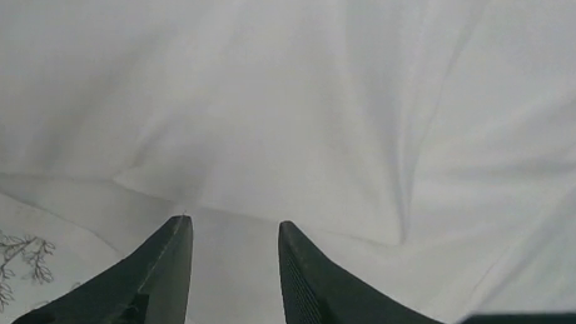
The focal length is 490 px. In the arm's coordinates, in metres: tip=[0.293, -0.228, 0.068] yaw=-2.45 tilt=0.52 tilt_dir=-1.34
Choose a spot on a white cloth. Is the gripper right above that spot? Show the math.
White cloth: at (386, 58)
Going straight down, the gripper lands at: (199, 160)
Error right in the picture ≈ 0.077 m
Error up in the picture ≈ 0.038 m
Picture right, in the arm's axes = (cos(yaw), sin(yaw)) = (cos(-2.45), sin(-2.45)) = (-0.770, -0.638)
Picture up, in the arm's axes = (-sin(yaw), cos(yaw)) = (0.638, -0.770)
Move = error right × picture right + error up × picture up = 0.077 × (-0.770, -0.638) + 0.038 × (0.638, -0.770) = (-0.035, -0.078) m
Target = tip + move = (0.293, -0.228) + (-0.035, -0.078) = (0.258, -0.306) m
Distance to move = √((-0.035)² + (-0.078)²) = 0.085 m
Lined up (within 0.02 m)? 0.085 ≥ 0.02, so no
